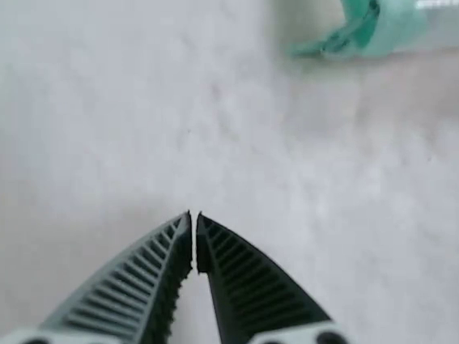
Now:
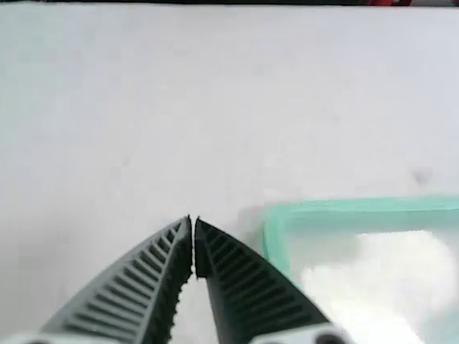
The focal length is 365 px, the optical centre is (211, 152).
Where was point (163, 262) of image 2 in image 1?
on the gripper
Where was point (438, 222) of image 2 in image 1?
out of view
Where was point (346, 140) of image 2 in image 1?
out of view
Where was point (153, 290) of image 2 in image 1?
on the gripper
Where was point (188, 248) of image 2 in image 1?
on the gripper
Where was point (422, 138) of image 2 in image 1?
out of view
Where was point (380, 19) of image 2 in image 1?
out of view
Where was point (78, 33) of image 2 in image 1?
out of view
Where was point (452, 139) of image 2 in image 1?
out of view
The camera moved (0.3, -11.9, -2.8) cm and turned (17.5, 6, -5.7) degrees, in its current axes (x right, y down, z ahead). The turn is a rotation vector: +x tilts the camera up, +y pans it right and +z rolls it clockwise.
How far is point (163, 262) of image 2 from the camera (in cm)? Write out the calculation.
Match in image 1: it moves with the camera, so can't triangulate
Estimated depth ≈ 10.9 cm
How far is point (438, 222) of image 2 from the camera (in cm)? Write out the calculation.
Match in image 1: out of view, so can't triangulate
Estimated depth ≈ 26.2 cm
